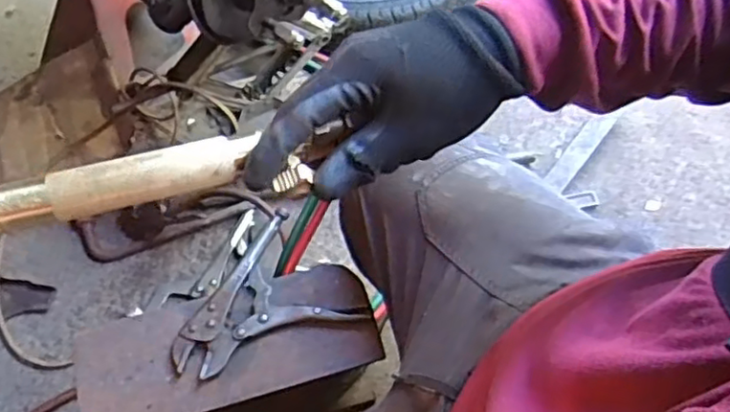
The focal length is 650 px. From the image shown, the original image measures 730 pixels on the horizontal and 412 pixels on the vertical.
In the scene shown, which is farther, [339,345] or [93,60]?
[93,60]

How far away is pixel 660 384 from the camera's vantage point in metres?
0.341

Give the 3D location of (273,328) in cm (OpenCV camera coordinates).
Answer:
(-10.1, 13.4, 71.2)

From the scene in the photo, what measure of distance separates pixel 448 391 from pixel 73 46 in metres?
0.854

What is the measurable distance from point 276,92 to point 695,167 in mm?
780

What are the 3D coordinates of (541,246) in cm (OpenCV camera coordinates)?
(16.9, 3.9, 62.2)

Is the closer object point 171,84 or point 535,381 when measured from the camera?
point 535,381

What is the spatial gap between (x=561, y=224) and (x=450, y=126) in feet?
0.931

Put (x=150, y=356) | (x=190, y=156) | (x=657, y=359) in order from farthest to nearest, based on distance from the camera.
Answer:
(x=150, y=356) > (x=190, y=156) > (x=657, y=359)

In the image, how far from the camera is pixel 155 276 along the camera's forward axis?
101.3cm

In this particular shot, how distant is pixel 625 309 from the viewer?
43.0 centimetres

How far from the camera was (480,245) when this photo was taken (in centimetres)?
63.0

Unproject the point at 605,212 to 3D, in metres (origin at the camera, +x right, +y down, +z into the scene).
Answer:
(0.420, 0.011, 1.139)

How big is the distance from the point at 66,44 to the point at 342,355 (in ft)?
2.360

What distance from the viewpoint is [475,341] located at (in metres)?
0.596

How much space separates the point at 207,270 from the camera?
1014 millimetres

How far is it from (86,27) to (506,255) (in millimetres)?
801

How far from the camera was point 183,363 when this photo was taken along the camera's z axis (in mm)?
691

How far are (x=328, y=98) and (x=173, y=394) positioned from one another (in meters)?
0.443

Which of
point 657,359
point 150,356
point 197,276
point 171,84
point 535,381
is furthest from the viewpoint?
point 197,276

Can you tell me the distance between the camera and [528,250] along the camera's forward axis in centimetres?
62.1

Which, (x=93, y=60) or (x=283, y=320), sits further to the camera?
(x=93, y=60)

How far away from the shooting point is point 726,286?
1.014ft
